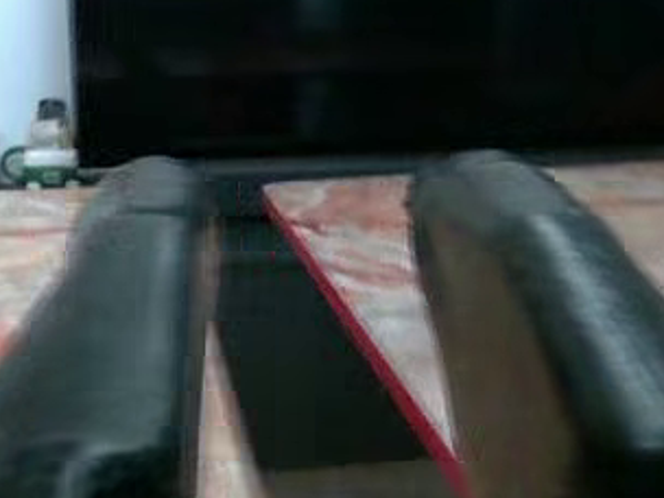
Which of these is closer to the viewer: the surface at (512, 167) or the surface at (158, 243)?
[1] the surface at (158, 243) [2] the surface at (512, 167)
1
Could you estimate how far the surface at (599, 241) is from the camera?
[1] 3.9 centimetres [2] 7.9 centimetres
2
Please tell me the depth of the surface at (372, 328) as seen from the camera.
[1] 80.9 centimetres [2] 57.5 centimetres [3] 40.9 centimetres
2
